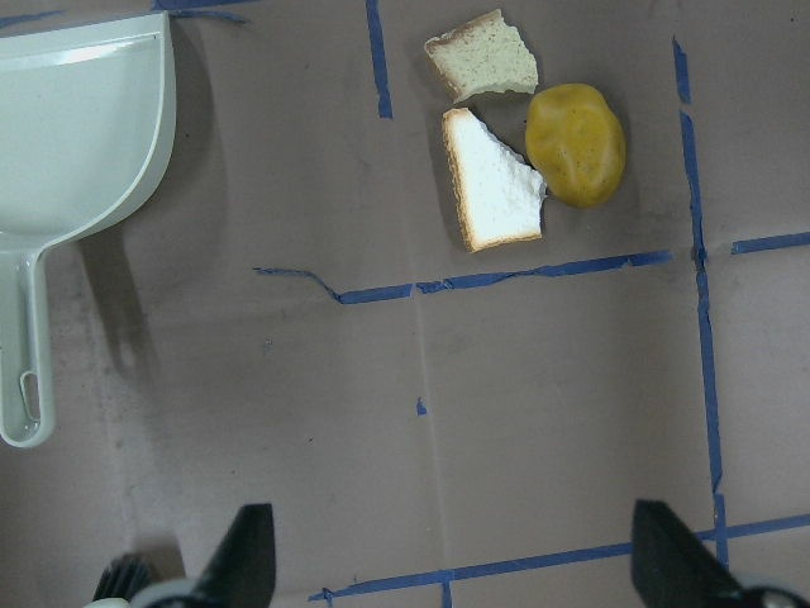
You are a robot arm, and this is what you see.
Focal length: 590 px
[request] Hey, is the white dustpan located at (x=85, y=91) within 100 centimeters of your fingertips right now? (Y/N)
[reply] Y.
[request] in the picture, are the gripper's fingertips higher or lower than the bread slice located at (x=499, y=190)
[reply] The gripper's fingertips are lower in the picture.
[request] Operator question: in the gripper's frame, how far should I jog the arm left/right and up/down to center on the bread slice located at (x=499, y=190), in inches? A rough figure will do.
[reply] The alignment correction needed for the bread slice located at (x=499, y=190) in the end effector's frame is 2 inches right and 4 inches up.
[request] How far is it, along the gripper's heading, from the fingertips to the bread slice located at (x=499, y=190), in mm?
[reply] Around 304 millimeters forward.
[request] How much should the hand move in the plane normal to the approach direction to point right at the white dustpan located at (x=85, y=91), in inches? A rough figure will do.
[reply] It's 10 inches left and 7 inches up in the gripper's frame.
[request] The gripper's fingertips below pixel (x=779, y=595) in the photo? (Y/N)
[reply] N.
